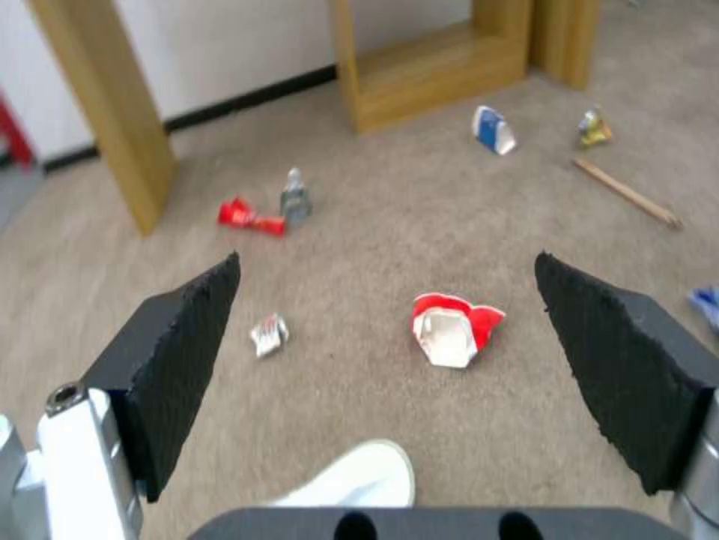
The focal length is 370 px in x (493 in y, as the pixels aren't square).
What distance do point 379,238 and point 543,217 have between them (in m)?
0.349

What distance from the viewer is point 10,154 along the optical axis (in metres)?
1.594

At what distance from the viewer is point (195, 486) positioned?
53.3 centimetres

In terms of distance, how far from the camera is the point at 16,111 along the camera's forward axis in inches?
52.52

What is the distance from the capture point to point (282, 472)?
52.1 cm

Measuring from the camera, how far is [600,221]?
0.716m

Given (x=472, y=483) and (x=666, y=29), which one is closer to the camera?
(x=472, y=483)

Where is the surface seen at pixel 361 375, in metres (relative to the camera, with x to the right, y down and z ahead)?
(0.002, 0.132, 0.598)

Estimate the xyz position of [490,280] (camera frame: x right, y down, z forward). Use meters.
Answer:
(0.246, 0.016, 0.672)

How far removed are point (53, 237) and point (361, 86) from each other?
3.347 ft

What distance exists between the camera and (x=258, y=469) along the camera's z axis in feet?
1.741

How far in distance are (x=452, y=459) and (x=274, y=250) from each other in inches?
21.33

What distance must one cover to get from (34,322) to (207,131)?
766 millimetres

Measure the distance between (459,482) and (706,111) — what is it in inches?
38.41

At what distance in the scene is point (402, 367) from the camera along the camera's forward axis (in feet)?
1.942

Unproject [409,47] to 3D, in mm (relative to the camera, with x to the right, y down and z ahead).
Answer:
(184, -620, 1334)

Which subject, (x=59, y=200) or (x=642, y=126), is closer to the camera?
(x=642, y=126)

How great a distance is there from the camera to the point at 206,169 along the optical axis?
1.197 metres

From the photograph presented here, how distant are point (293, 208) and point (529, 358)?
0.583m

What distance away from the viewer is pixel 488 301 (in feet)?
2.105

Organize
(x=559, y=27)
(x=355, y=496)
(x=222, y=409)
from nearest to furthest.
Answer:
(x=355, y=496) < (x=222, y=409) < (x=559, y=27)

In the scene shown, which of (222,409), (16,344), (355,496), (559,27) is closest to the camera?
(355,496)

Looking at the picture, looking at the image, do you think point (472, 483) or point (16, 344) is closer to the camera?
point (472, 483)
